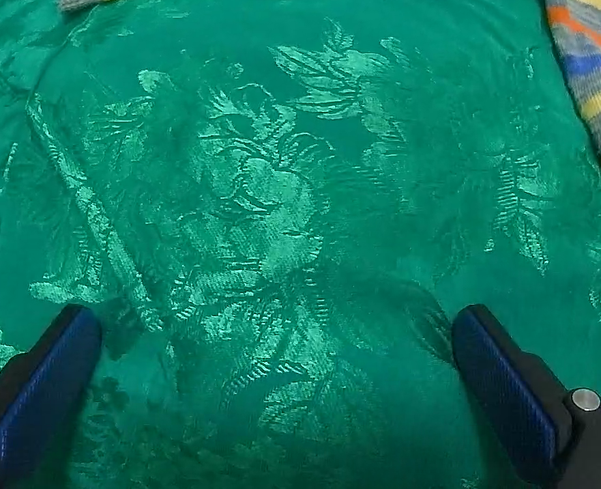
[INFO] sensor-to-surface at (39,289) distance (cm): 10
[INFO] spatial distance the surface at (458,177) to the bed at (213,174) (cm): 7
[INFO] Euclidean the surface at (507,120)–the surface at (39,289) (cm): 16
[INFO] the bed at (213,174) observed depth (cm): 12
